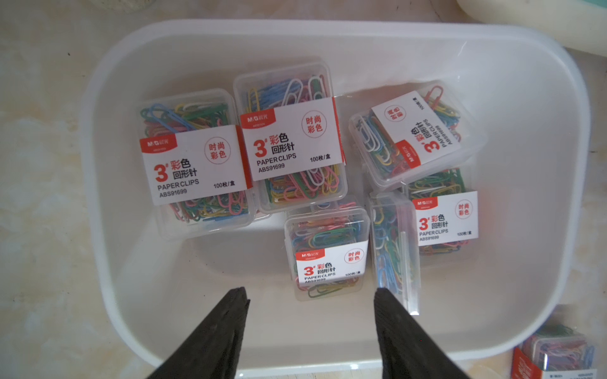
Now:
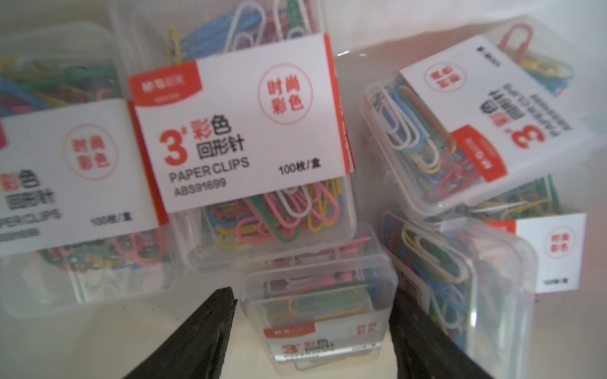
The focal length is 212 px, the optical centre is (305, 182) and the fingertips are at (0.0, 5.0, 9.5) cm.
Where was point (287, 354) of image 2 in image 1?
[306, 275]
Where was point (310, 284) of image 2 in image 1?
[321, 226]
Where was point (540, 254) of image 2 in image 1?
[453, 216]
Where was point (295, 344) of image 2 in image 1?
[312, 266]
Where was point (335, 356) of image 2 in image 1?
[335, 282]
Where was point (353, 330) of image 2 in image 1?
[346, 257]
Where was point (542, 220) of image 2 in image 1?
[452, 196]
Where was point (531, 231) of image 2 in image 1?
[446, 203]
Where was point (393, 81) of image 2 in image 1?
[368, 113]
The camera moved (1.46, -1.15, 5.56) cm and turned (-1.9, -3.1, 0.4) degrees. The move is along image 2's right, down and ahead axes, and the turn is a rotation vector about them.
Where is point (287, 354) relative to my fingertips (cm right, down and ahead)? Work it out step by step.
In image 1: (306, 275)
Lens distortion: small
Corrected for the turn = (306, 275) rotated by (1.9, 3.1, -0.4) degrees = (318, 267)
Disparity in y = 267 - 354 = -87 px
Pixels from centre = 267 - 182 = 85 px
Depth = (focal length × move down - pixels from centre × move ahead) / disparity = (212 × (-1.15) - 85 × 5.56) / (-87) = (-243.8 - 472.6) / (-87) = -716.4 / (-87) = 8.2 cm
Right of the camera ≈ -0.7 cm
Down from the camera ≈ 6.3 cm
Offset = (right, down, depth) - fingertips = (-0.7, 6.3, 8.2) - (0.0, 5.0, 9.5) = (-0.7, 1.3, -1.3) cm
Between the fingers? yes
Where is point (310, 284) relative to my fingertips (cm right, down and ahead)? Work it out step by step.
In image 1: (321, 226)
Lens distortion: small
Corrected for the turn = (321, 226) rotated by (1.9, 3.1, -0.4) degrees = (333, 219)
Disparity in y = 219 - 284 = -65 px
Pixels from centre = 219 - 182 = 37 px
Depth = (focal length × move down - pixels from centre × move ahead) / disparity = (212 × (-1.15) - 37 × 5.56) / (-65) = (-243.8 - 205.72) / (-65) = -449.52 / (-65) = 6.9 cm
Right of the camera ≈ 0.2 cm
Down from the camera ≈ 3.1 cm
Offset = (right, down, depth) - fingertips = (0.2, 3.1, 6.9) - (0.0, 5.0, 9.5) = (0.2, -1.9, -2.6) cm
Between the fingers? no
